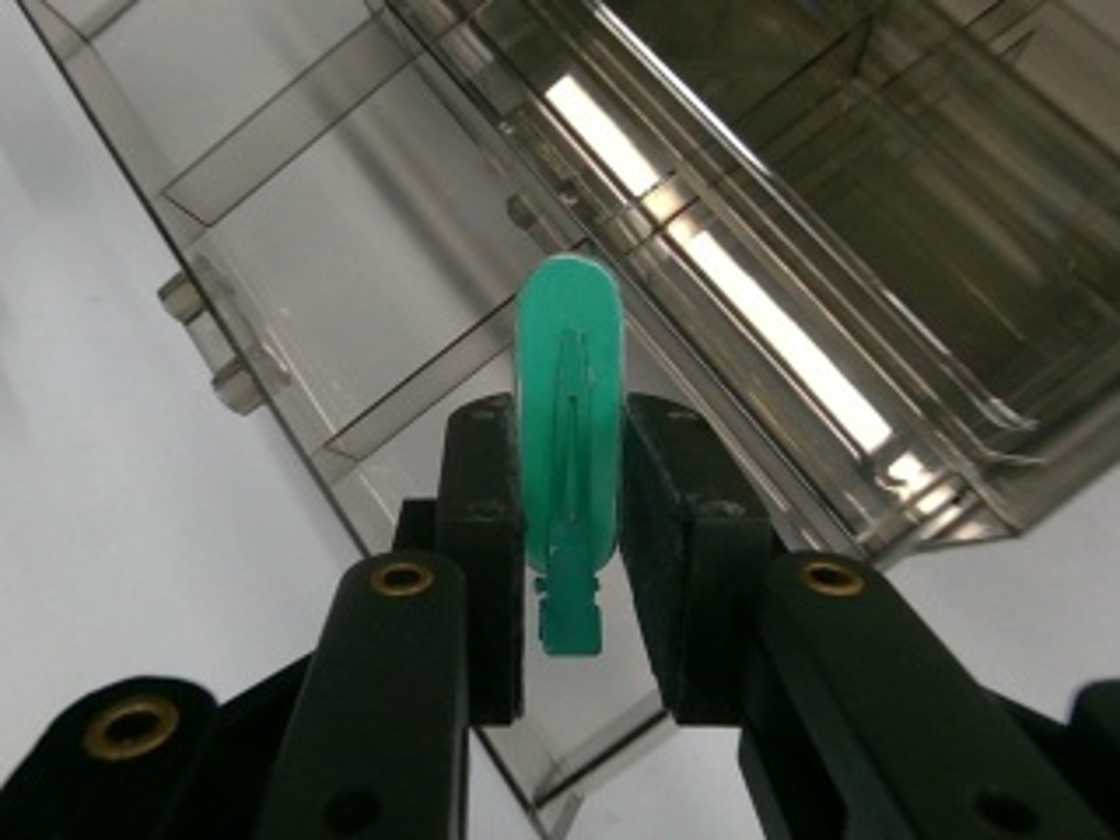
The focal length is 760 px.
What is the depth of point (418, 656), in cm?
6.2
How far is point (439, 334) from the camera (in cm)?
23.7
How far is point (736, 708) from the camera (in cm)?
7.9
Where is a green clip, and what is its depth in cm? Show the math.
Location: (568, 313)
Opposite edges: (568, 257), (568, 652)
Span in pixels = 652 − 257 = 395 px
Actual span ≈ 4.8 cm
Distance = focal length × actual span / span in pixels = 760 × 4.8 / 395 = 9.2 cm
